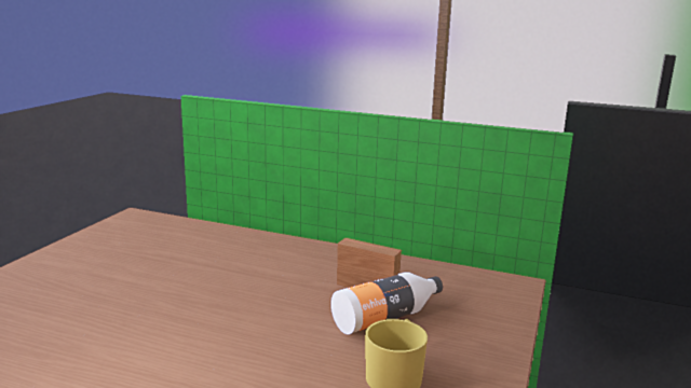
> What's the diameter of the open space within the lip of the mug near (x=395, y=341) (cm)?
8.1
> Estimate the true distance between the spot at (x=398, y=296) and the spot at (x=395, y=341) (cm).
11.2
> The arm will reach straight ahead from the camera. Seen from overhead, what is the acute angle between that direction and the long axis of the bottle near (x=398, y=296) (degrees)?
56
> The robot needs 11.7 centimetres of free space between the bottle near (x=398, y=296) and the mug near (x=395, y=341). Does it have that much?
no
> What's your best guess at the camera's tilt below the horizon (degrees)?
18
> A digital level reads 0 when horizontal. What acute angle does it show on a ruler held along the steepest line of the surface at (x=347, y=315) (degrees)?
90
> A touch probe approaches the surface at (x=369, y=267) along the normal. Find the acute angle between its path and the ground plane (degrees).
0
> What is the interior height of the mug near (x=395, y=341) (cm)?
6.8
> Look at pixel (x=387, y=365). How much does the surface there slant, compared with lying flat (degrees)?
88
